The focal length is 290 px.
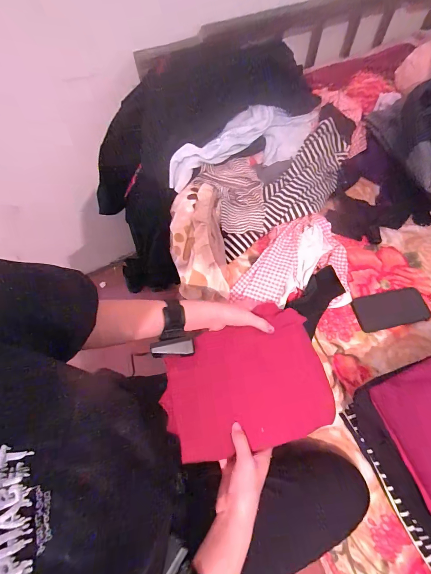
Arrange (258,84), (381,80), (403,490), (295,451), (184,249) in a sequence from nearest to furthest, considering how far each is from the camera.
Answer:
(403,490) < (295,451) < (184,249) < (258,84) < (381,80)

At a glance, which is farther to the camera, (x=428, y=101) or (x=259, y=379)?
(x=428, y=101)

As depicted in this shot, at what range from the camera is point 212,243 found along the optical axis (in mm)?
643

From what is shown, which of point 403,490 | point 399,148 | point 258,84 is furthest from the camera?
point 258,84

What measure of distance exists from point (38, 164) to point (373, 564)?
1.111 m

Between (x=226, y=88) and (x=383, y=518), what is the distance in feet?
3.552

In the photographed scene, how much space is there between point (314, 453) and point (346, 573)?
0.197 metres

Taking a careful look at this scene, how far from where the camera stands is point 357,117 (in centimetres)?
82.5

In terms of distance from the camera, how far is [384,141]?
795mm

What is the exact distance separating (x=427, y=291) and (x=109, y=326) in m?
0.683

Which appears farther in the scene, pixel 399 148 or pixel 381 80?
pixel 381 80

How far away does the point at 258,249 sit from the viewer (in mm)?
695

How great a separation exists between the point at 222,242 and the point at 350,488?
0.517 meters

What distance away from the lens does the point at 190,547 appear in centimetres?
35.8

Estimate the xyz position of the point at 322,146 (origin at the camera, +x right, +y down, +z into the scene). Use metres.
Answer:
(0.303, -0.393, 0.806)

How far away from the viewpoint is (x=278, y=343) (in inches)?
20.97

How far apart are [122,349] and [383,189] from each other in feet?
2.614

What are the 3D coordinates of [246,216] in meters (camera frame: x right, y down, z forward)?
(0.077, -0.166, 0.682)

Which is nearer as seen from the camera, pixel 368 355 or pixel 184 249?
pixel 368 355

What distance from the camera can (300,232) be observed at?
664 millimetres

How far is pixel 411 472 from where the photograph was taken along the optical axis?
416 millimetres

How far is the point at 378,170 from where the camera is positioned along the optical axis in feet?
2.631

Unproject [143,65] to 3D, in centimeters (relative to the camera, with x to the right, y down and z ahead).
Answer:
(-16.9, -53.5, 71.9)
